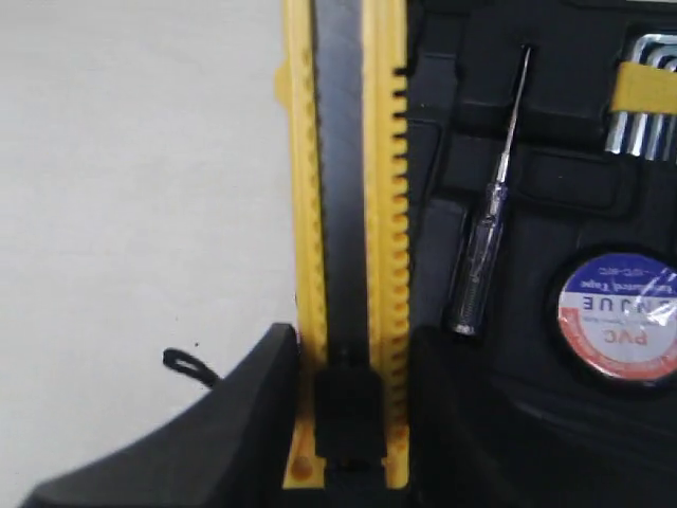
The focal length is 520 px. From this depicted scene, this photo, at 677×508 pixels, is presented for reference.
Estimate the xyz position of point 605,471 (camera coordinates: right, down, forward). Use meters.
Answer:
(0.032, 0.029, 0.063)

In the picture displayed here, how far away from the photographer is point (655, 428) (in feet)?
0.639

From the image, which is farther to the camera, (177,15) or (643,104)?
(177,15)

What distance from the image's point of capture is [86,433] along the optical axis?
0.990ft

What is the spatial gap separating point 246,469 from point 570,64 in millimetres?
236

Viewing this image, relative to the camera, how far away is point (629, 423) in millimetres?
198

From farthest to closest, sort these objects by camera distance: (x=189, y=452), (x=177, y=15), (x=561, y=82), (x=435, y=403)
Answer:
(x=177, y=15) → (x=561, y=82) → (x=435, y=403) → (x=189, y=452)

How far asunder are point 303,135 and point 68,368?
281 millimetres

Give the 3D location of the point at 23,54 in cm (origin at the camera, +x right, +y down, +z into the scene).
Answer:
(-23.2, -13.2, 38.9)

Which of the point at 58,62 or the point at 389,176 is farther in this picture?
the point at 58,62

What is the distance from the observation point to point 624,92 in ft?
0.754

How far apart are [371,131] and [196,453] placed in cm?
6.4

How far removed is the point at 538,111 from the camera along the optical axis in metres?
0.240

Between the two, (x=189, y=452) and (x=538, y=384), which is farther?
(x=538, y=384)

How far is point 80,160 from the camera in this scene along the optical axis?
0.349 meters

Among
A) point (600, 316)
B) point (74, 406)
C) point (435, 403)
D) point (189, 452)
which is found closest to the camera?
point (189, 452)

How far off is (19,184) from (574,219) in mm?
350

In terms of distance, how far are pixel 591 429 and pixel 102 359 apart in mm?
260

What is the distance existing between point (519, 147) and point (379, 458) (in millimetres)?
177

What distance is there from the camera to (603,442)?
19.9cm

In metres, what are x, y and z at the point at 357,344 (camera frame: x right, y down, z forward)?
(0.004, 0.023, 0.110)

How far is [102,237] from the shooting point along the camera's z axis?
1.081 ft

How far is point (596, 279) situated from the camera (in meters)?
0.212
